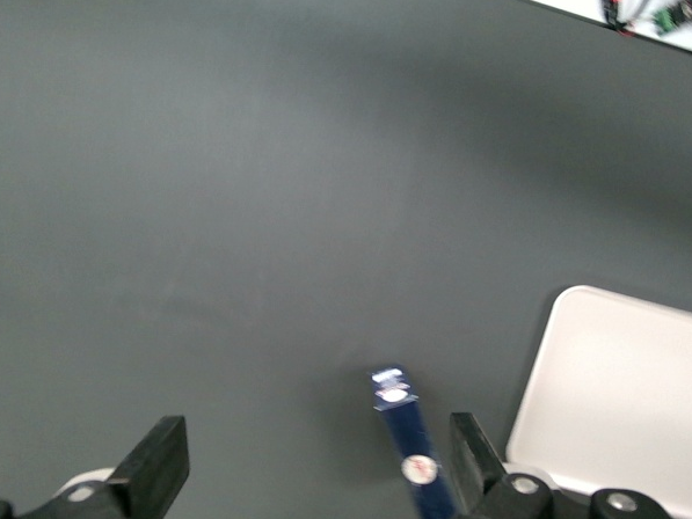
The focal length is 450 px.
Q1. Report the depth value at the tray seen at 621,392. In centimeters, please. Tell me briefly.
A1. 57.7 cm from the camera.

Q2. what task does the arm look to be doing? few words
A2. probably picking up the blue packet

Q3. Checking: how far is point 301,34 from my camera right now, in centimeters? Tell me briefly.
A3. About 52.9 cm.

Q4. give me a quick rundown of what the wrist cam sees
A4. Mostly a plain dark grey surface, with two black gripper fingers coming in from the bottom edge. A narrow dark blue item is between them, close to the right finger, and a white tray-like object with rounded corners is at the lower right. Some wires and a bit of green show on a white area in the top right corner.

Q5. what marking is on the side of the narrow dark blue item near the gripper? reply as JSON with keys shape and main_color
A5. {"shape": "round", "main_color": "white"}

